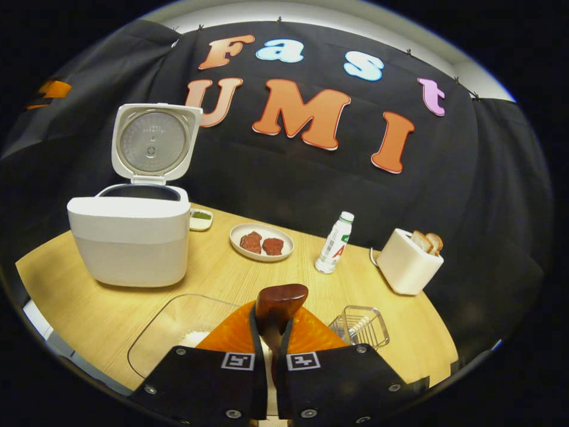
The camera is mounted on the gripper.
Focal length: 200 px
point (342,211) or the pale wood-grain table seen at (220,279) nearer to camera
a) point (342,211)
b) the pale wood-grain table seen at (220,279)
b
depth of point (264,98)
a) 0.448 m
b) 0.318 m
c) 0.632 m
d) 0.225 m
c
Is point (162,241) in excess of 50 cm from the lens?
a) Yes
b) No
b
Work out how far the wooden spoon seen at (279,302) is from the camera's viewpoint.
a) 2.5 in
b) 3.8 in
b
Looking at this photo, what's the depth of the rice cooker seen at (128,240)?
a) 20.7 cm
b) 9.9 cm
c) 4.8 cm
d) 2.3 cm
a
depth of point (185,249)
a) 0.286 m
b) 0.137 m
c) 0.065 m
a
